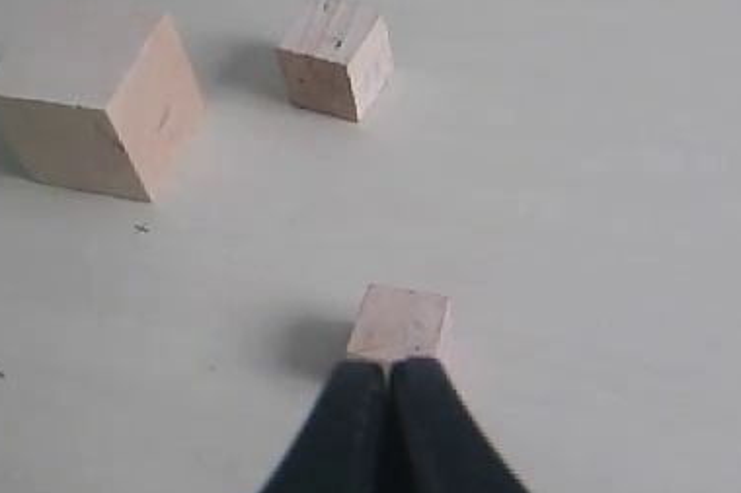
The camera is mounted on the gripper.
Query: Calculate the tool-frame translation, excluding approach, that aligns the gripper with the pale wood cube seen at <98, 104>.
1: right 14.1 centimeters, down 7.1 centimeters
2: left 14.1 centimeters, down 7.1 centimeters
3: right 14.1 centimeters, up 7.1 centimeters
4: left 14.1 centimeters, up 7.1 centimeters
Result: 2
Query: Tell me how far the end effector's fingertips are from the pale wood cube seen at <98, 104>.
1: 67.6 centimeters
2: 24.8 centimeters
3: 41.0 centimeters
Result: 3
